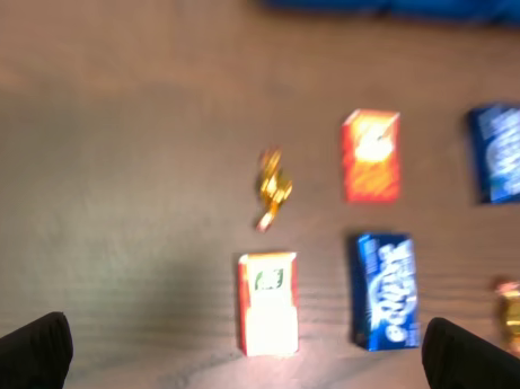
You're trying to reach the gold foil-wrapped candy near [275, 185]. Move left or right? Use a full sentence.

To center on the gold foil-wrapped candy near [275, 185], the arm must translate right.

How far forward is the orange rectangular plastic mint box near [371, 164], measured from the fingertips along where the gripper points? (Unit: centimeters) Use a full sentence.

Along the tool axis, the orange rectangular plastic mint box near [371, 164] sits beyond the tool tip by 19.7cm.

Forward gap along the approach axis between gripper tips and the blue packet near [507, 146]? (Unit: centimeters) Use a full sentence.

Measured along the approach axis, the fingertips are short of the blue packet near [507, 146] by 21.2cm.

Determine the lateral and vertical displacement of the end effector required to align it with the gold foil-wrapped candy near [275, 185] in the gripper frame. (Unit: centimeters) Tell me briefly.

Move 1.5cm right and 3.1cm down.

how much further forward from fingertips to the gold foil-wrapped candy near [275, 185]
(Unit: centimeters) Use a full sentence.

Measured along the approach axis, the fingertips are short of the gold foil-wrapped candy near [275, 185] by 17.2cm.

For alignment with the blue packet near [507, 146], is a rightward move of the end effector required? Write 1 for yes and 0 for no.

1

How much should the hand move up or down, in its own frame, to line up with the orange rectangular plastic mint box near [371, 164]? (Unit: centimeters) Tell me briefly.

Go 2.2cm down.

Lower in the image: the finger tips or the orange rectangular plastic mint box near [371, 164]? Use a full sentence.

The finger tips are lower in the image.

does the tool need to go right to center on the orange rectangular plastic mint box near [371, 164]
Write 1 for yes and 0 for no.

1

